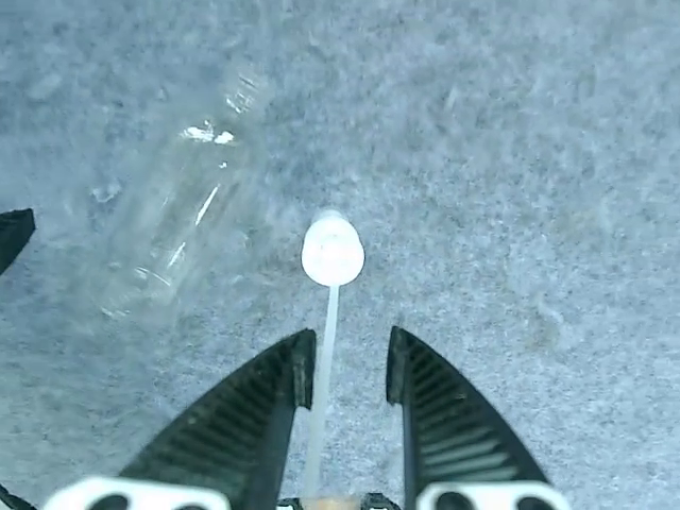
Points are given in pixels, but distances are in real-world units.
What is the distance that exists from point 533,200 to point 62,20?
0.205 meters

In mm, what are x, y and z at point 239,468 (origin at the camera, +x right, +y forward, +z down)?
(-19, 82, 36)

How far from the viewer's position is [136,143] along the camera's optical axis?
204 millimetres

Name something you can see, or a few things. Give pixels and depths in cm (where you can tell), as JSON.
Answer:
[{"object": "desk", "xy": [553, 159], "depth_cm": 20.2}, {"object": "clear bottle", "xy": [175, 227]}]

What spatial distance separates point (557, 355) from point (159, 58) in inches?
8.78

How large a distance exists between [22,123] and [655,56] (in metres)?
0.258

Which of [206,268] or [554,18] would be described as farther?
[206,268]

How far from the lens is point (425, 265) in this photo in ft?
0.724

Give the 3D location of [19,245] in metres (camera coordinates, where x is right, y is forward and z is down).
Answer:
(-0.127, 0.183, -0.004)

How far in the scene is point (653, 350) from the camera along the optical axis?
23.4cm

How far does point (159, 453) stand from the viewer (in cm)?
8.3

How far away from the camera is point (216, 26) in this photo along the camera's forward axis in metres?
0.186

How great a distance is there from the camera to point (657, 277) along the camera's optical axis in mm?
220

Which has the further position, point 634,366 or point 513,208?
point 634,366

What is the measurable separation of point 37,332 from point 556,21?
273mm

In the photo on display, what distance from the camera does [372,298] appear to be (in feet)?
0.747

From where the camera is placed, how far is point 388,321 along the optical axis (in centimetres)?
23.2

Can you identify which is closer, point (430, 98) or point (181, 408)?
point (430, 98)
